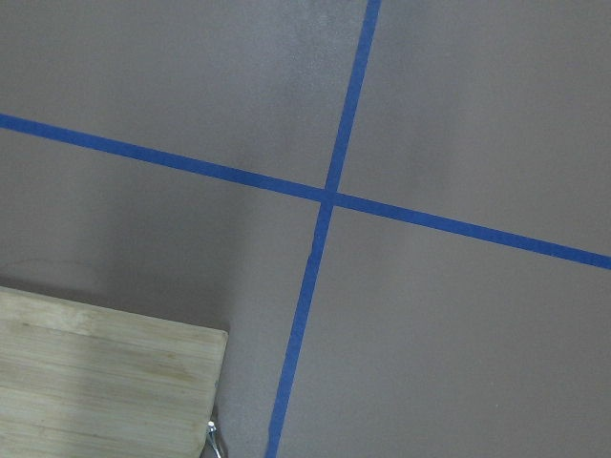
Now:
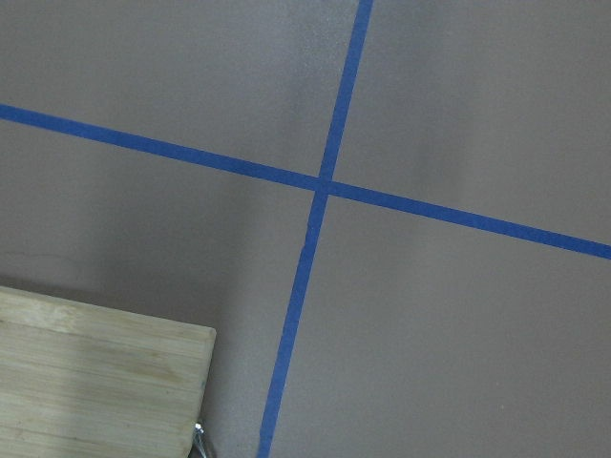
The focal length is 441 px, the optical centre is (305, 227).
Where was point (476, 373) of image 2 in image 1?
[472, 373]
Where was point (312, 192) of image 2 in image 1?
[318, 203]
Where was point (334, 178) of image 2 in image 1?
[339, 190]
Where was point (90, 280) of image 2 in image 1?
[108, 285]
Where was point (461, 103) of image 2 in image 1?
[457, 120]
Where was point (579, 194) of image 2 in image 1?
[568, 205]
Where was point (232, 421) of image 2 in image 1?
[242, 419]
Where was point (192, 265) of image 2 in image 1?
[205, 272]
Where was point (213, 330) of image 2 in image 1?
[225, 333]
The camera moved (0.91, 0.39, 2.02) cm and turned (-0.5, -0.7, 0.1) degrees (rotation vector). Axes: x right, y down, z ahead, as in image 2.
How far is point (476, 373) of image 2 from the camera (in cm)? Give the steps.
Same point in image 1: (472, 373)
Lens distortion: small
Without the rotation = (472, 373) rotated by (0.5, 0.7, -0.1) degrees = (478, 369)
Disparity in y = 369 - 373 = -4 px, too small to triangulate
Depth by eye: about 32.5 cm
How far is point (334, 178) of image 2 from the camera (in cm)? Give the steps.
Same point in image 1: (339, 190)
Lens distortion: small
Without the rotation = (339, 190) rotated by (0.5, 0.7, -0.1) degrees = (344, 186)
Disparity in x = 344 - 334 = 10 px
Pixels from centre = 344 - 305 = 39 px
Depth = (focal length * move right - pixels from centre * move ahead) / disparity = (441 * 0.91 - 39 * 2.02) / 10 = (401.31 - 78.78) / 10 = 322.53 / 10 = 32.3 cm
